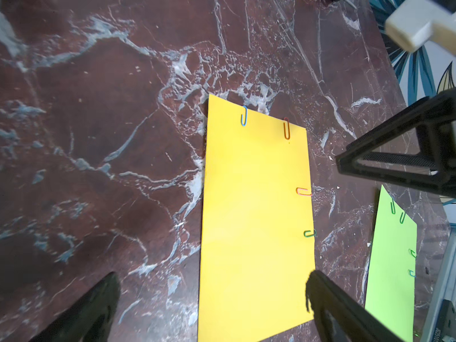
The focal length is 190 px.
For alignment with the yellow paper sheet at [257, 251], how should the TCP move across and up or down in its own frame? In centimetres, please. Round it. Move the gripper 4 cm to the right and 7 cm down.
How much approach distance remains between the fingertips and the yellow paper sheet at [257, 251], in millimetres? 75 mm forward.
